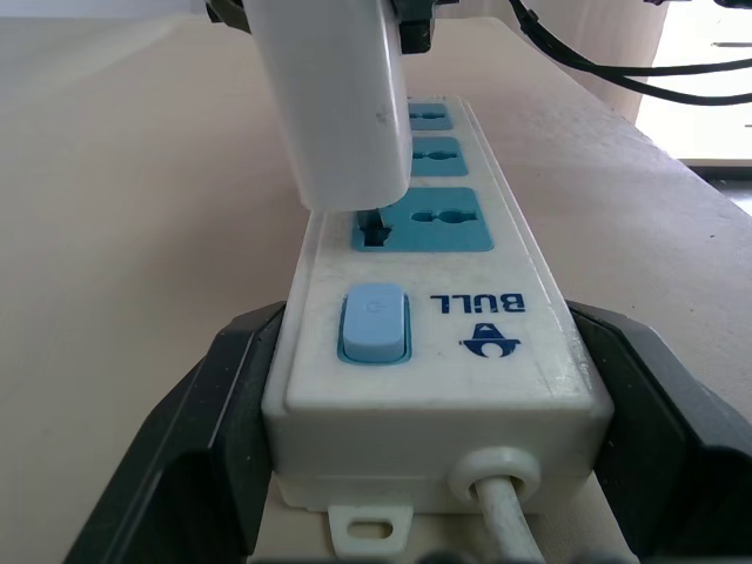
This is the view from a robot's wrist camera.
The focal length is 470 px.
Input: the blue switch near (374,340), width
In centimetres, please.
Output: roughly 1.1 cm
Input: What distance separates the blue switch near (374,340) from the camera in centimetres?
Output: roughly 7.8 cm
